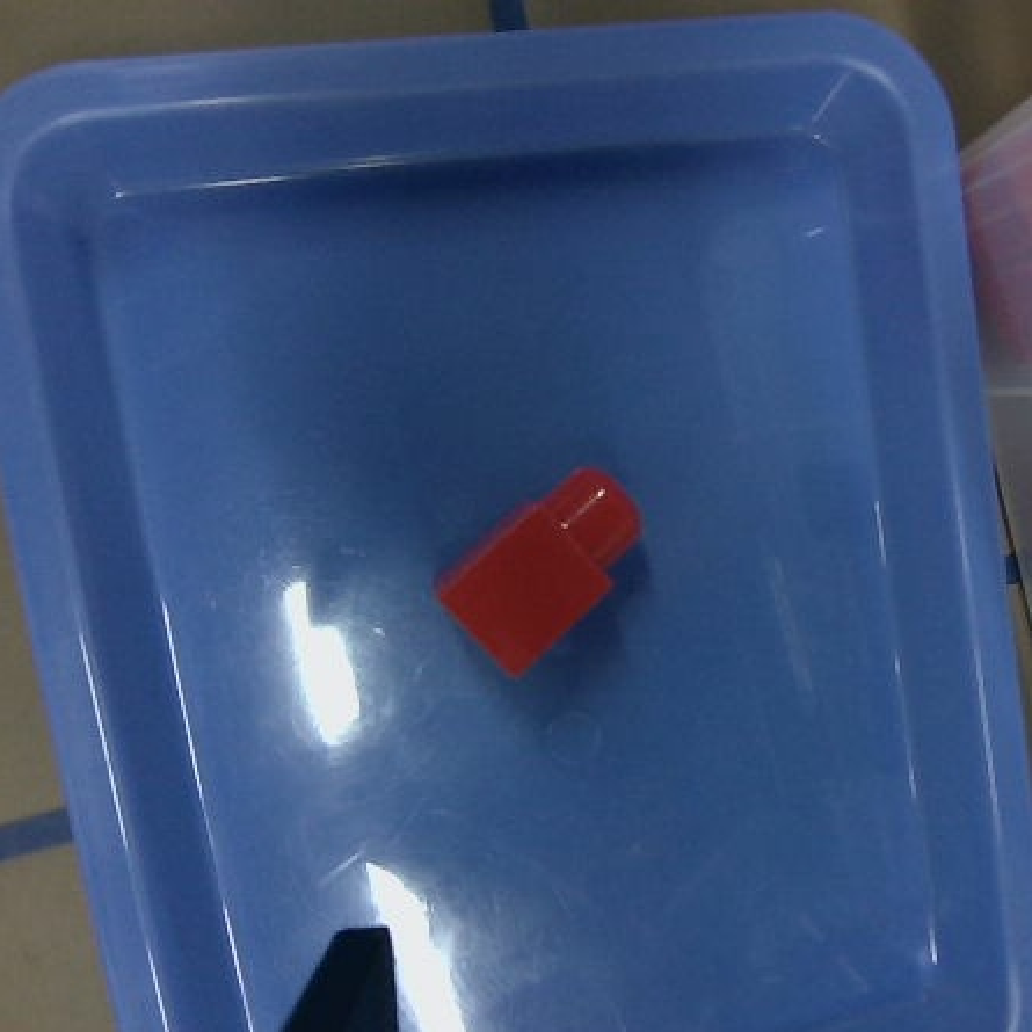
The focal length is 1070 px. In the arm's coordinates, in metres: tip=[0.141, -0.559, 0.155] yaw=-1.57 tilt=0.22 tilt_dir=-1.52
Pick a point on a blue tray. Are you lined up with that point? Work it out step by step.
Blue tray: pixel (91, 696)
Where the gripper would land: (559, 710)
Gap right in the picture: about -0.117 m
Gap up in the picture: about 0.017 m
Picture right, in the arm's axes = (cos(yaw), sin(yaw)) = (cos(-1.57), sin(-1.57)) = (0.001, -1.000)
Picture up, in the arm's axes = (-sin(yaw), cos(yaw)) = (1.000, 0.001)
Move = gap right * picture right + gap up * picture up = -0.117 * (0.001, -1.000) + 0.017 * (1.000, 0.001) = (0.017, 0.117) m
New position = tip + move = (0.141, -0.559) + (0.017, 0.117) = (0.158, -0.442) m
Length of the move = sqrt(0.017^2 + 0.117^2) = 0.118 m
Lined up (within 0.02 m)? 0.118 >= 0.02, so no
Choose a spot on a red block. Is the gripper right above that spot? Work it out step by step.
Red block: pixel (543, 573)
Where the gripper would land: (559, 710)
Gap right in the picture: about -0.007 m
Gap up in the picture: about 0.043 m
Picture right, in the arm's axes = (cos(yaw), sin(yaw)) = (cos(-1.57), sin(-1.57)) = (0.001, -1.000)
Picture up, in the arm's axes = (-sin(yaw), cos(yaw)) = (1.000, 0.001)
Move = gap right * picture right + gap up * picture up = -0.007 * (0.001, -1.000) + 0.043 * (1.000, 0.001) = (0.043, 0.007) m
New position = tip + move = (0.141, -0.559) + (0.043, 0.007) = (0.184, -0.552) m
Length of the move = sqrt(0.043^2 + 0.007^2) = 0.044 m
Lined up (within 0.02 m)? 0.044 >= 0.02, so no
